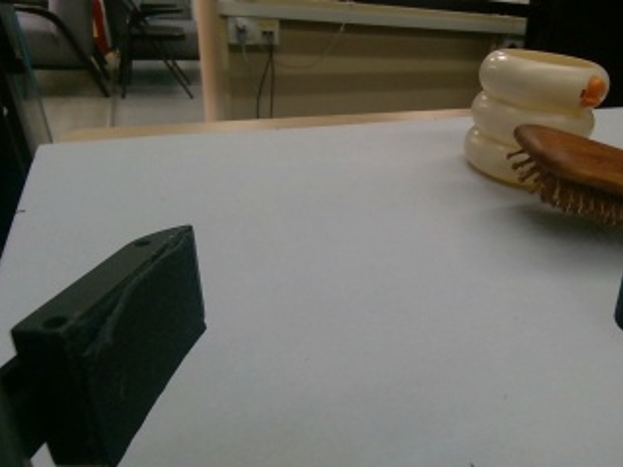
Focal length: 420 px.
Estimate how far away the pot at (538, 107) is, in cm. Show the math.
Actual span ~ 9.9 cm
Opposite edges: (471, 106), (591, 132)
Span in the image = sqrt((591 - 471)**2 + (132 - 106)**2) = 123 px
Distance from the camera = focal length * actual span / span in the image = 420 * 9.9 / 123 = 33.8 cm
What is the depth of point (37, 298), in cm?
19.7
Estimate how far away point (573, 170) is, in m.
0.258
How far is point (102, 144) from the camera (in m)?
0.363
